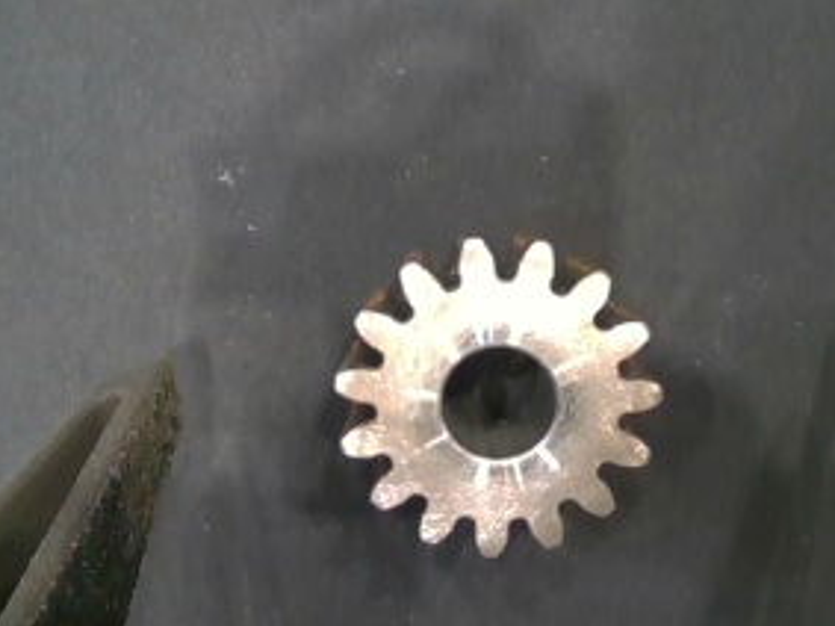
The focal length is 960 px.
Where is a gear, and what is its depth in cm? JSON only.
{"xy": [500, 314], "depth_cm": 11.9}
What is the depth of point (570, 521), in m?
0.15
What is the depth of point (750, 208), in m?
0.14
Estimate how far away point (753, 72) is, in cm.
13.7
